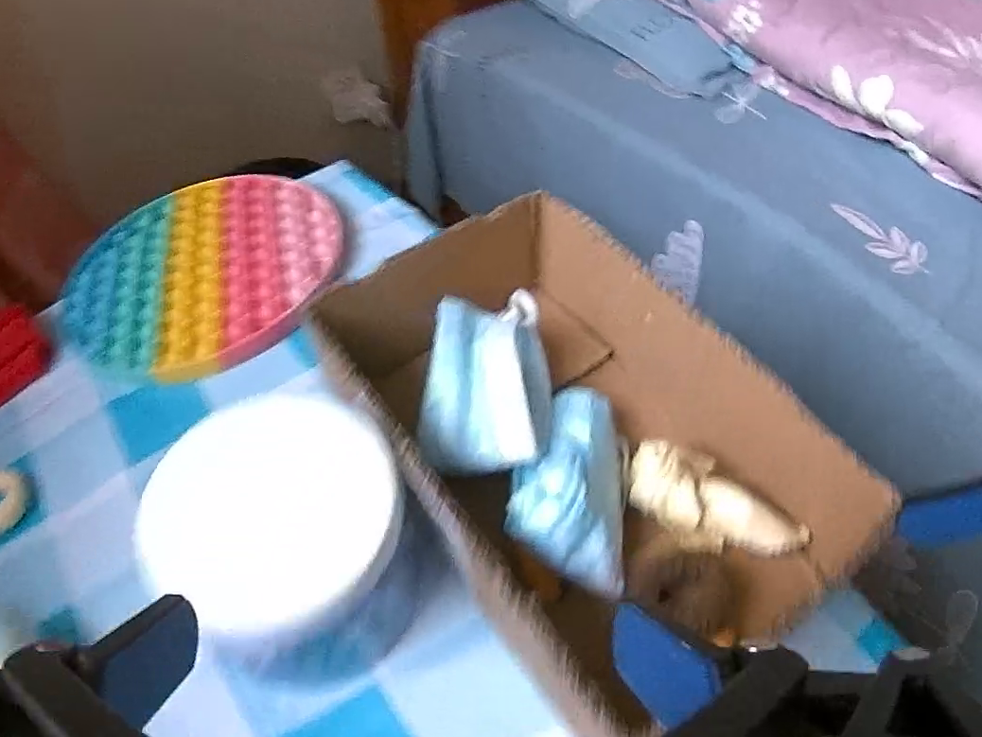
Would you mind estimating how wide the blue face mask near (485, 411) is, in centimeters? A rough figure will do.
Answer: Around 6 cm
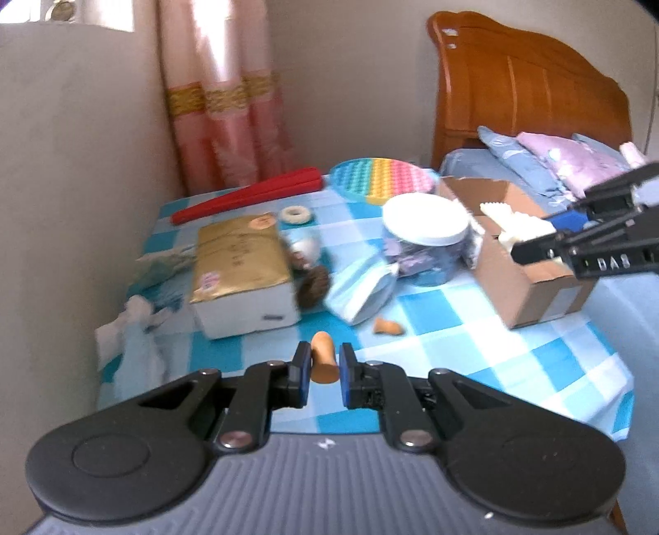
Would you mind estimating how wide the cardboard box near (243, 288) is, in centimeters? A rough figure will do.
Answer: Around 9 cm
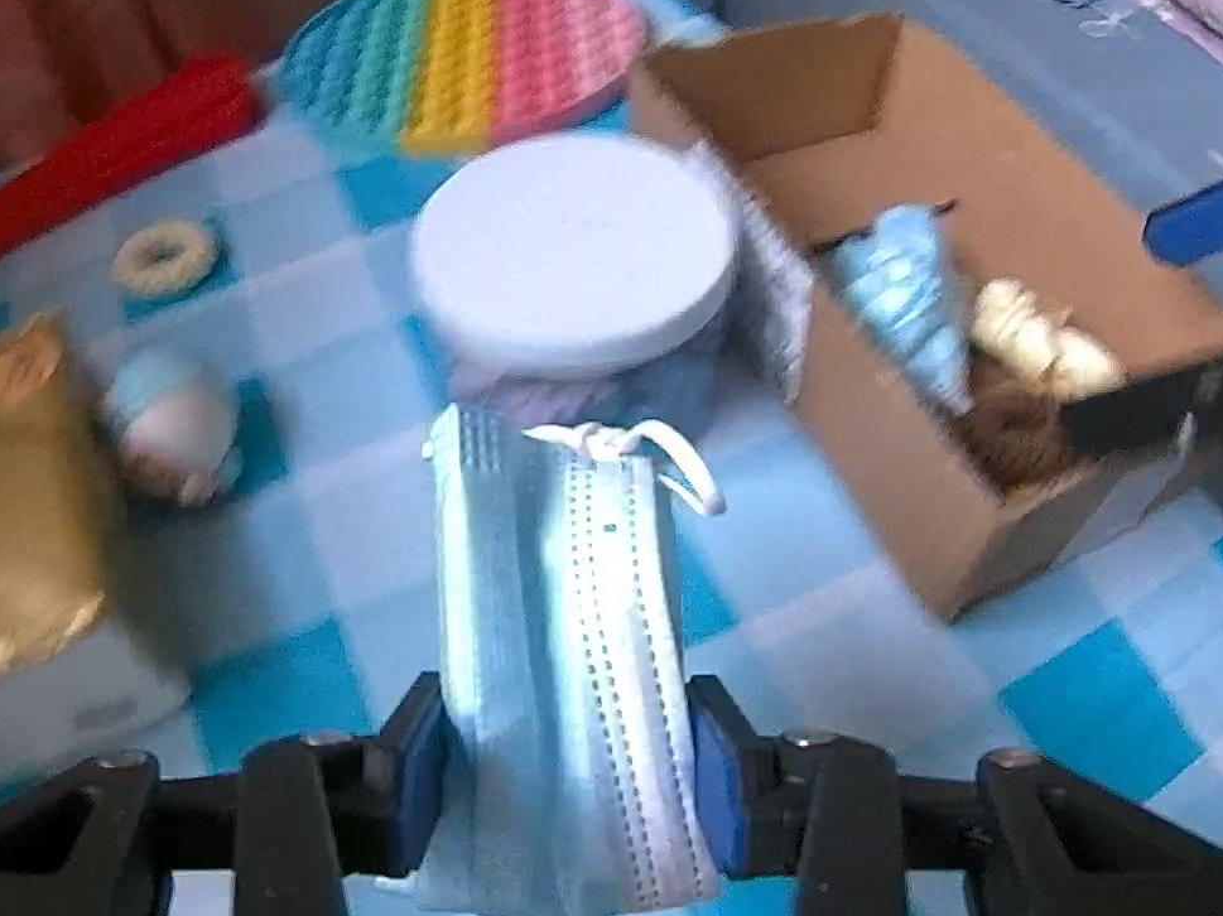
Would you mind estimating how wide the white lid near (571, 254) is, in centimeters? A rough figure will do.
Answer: Around 10 cm
